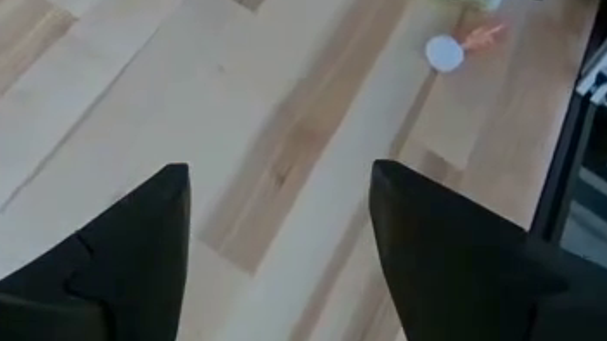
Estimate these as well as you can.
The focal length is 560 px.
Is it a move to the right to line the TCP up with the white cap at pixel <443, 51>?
yes
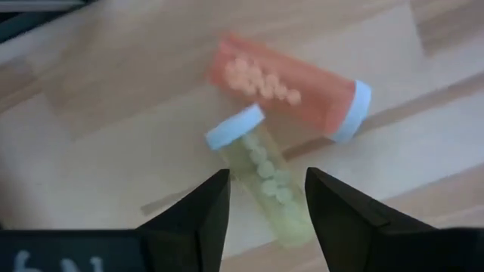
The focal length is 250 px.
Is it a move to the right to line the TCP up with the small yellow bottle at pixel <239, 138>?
no
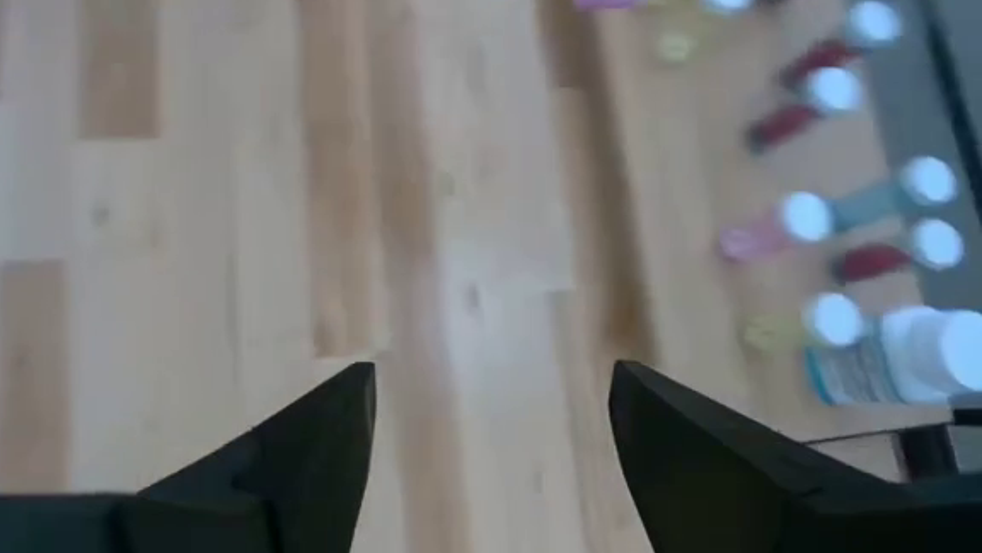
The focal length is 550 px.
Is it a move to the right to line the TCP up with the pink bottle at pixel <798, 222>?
yes
